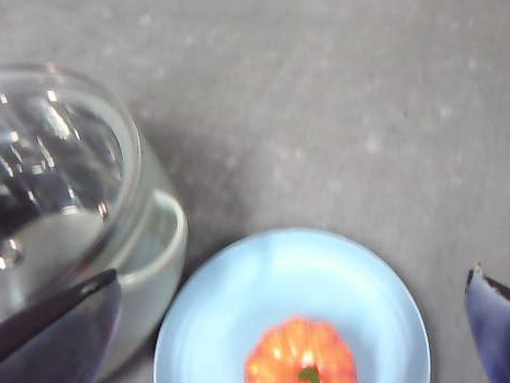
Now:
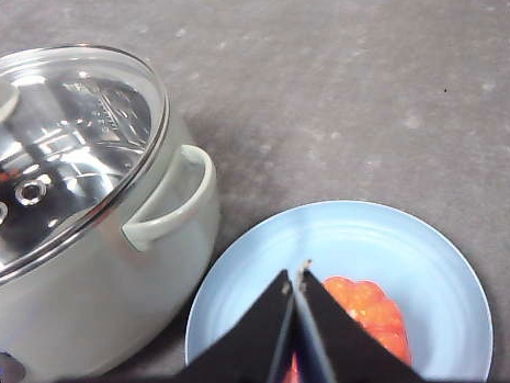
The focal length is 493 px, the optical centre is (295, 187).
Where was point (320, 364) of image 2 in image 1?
on the gripper
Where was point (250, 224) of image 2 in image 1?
[216, 245]
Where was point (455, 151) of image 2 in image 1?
[411, 180]
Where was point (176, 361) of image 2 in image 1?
[143, 378]
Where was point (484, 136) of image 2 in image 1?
[437, 166]
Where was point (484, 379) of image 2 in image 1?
out of view
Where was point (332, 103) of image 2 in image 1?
[298, 118]
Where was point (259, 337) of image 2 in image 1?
on the gripper
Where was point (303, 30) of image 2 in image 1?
[271, 31]
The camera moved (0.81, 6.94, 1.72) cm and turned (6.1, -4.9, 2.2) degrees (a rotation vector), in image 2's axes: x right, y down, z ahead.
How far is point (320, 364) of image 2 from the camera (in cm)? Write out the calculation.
Same point in image 1: it moves with the camera, so can't triangulate
Estimated depth ≈ 8.6 cm
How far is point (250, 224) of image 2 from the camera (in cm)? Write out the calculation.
Same point in image 1: (216, 245)
Lens distortion: small
With the camera's turn undone = (216, 245) rotated by (-6.1, 4.9, -2.2) degrees = (261, 300)
Shift in y = 300 − 224 = 76 px
Pixels from centre = 300 − 187 = 113 px
Depth = (focal length × move down − pixels from centre × move ahead) ÷ shift = (493 × 6.94 − 113 × 1.72) ÷ 76 = (3421.42 − 194.36) ÷ 76 = 3227.06 ÷ 76 = 42.5 cm
